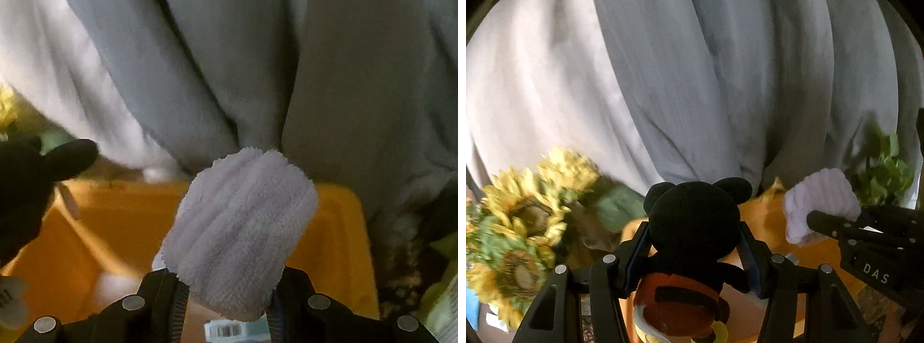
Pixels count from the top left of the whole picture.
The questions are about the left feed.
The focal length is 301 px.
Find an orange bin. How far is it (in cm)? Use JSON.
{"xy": [118, 221], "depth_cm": 26.4}
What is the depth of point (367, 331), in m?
0.07
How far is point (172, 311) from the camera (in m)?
0.08
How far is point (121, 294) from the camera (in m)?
0.30
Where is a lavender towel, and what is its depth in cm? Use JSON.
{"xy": [244, 231], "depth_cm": 9.2}
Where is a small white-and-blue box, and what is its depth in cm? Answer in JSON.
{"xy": [237, 333], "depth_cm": 21.1}
